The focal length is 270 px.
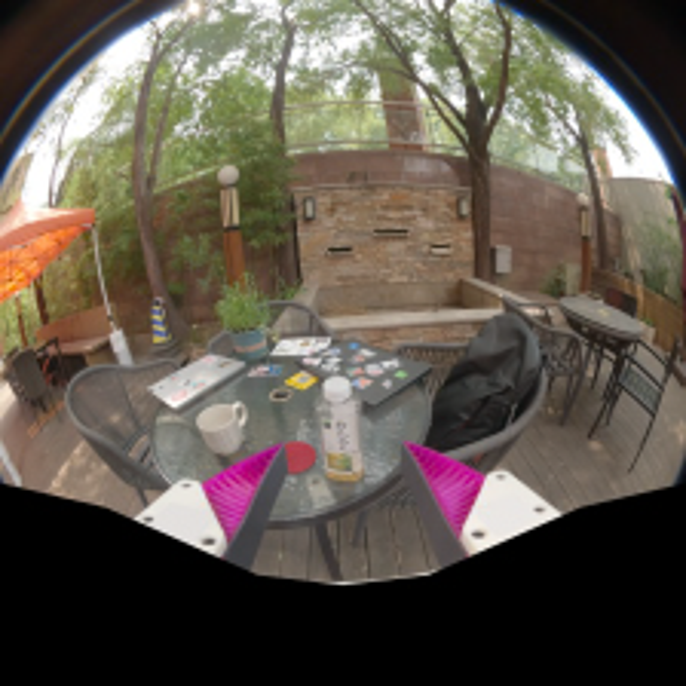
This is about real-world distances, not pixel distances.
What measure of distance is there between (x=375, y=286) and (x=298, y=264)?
108.5cm

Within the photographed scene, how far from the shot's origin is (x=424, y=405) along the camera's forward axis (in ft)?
2.036

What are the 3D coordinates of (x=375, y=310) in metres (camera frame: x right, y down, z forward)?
(0.428, -0.431, 3.734)

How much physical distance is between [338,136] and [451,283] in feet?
8.840

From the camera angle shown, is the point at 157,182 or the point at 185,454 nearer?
the point at 185,454

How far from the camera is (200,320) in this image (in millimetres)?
3302

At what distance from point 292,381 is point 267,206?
254.8 centimetres

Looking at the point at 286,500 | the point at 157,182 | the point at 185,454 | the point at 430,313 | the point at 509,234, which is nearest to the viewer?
the point at 286,500

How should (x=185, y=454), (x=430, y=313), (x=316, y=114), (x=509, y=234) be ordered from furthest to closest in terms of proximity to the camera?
(x=509, y=234) → (x=316, y=114) → (x=430, y=313) → (x=185, y=454)

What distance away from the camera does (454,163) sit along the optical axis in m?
3.027

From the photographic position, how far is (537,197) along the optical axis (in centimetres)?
318.6

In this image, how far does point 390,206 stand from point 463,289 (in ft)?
5.065

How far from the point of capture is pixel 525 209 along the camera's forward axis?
329.8 centimetres

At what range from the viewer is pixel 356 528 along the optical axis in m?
0.932

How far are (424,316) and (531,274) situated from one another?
3.201 meters

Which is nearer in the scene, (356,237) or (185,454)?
(185,454)

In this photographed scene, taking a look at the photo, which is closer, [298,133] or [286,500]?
[286,500]

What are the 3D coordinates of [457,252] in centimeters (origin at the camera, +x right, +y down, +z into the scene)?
(161.9, -127.2, 344.5)

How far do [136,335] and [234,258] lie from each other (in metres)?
2.584

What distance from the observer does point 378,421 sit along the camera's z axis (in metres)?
0.586

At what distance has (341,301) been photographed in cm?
367.5

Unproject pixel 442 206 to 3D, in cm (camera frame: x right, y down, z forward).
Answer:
(135.5, -186.7, 319.3)

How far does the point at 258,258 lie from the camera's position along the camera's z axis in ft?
10.811
